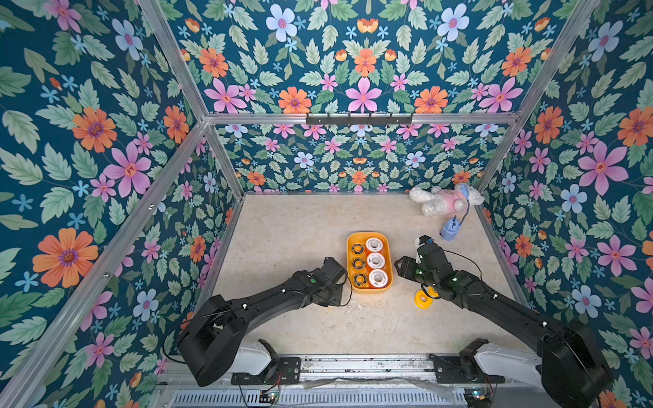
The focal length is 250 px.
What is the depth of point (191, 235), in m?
0.92
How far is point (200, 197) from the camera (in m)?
0.97
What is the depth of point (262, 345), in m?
0.66
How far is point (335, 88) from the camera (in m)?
0.88
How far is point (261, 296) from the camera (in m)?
0.51
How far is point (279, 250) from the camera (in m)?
1.03
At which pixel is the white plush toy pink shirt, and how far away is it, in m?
(435, 201), 1.057 m
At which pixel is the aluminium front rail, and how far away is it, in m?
(317, 371), 0.766 m
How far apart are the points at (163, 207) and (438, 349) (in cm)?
97.5
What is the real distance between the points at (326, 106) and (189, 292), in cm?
84.4
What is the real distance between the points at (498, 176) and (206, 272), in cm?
131.0
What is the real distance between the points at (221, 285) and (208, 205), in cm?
33.1
